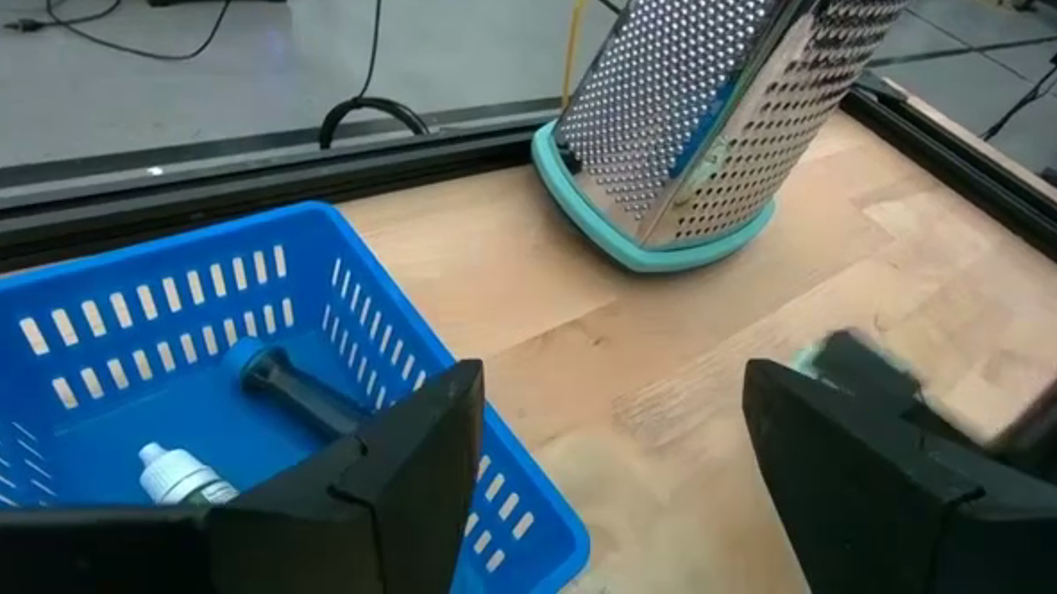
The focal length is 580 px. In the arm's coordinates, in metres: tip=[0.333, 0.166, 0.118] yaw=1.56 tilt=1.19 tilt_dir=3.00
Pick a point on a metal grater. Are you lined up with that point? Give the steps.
Metal grater: pixel (734, 95)
Spot straight below the gripper: below the image
Offset right in the image ≈ 0.066 m
Offset up in the image ≈ 0.163 m
Image right, in the arm's axes = (cos(yaw), sin(yaw)) = (cos(1.56), sin(1.56)) = (0.011, 1.000)
Image up, in the arm's axes = (-sin(yaw), cos(yaw)) = (-1.000, 0.011)
Move = offset right × image right + offset up × image up = 0.066 × (0.011, 1.000) + 0.163 × (-1.000, 0.011) = (-0.162, 0.068) m
New position = tip + move = (0.333, 0.166) + (-0.162, 0.068) = (0.171, 0.234) m
Length of the move = √((-0.162)² + 0.068²) = 0.176 m
Lined up (within 0.02 m)? 0.176 ≥ 0.02, so no
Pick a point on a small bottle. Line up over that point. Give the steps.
Small bottle: pixel (179, 475)
Spot straight below the gripper: below the image
Offset right in the image ≈ -0.094 m
Offset up in the image ≈ 0.017 m
Image right, in the arm's axes = (cos(yaw), sin(yaw)) = (cos(1.56), sin(1.56)) = (0.011, 1.000)
Image up, in the arm's axes = (-sin(yaw), cos(yaw)) = (-1.000, 0.011)
Move = offset right × image right + offset up × image up = -0.094 × (0.011, 1.000) + 0.017 × (-1.000, 0.011) = (-0.018, -0.094) m
New position = tip + move = (0.333, 0.166) + (-0.018, -0.094) = (0.315, 0.072) m
Length of the move = √((-0.018)² + (-0.094)²) = 0.096 m
Lined up already (within 0.02 m)? 0.096 ≥ 0.02, so no
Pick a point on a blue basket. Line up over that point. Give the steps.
Blue basket: pixel (197, 344)
Spot straight below the gripper: below the image
Offset right in the image ≈ -0.111 m
Offset up in the image ≈ 0.067 m
Image right, in the arm's axes = (cos(yaw), sin(yaw)) = (cos(1.56), sin(1.56)) = (0.011, 1.000)
Image up, in the arm's axes = (-sin(yaw), cos(yaw)) = (-1.000, 0.011)
Move = offset right × image right + offset up × image up = -0.111 × (0.011, 1.000) + 0.067 × (-1.000, 0.011) = (-0.068, -0.110) m
New position = tip + move = (0.333, 0.166) + (-0.068, -0.110) = (0.265, 0.056) m
Length of the move = √((-0.068)² + (-0.110)²) = 0.129 m
Lined up already (within 0.02 m)? 0.129 ≥ 0.02, so no
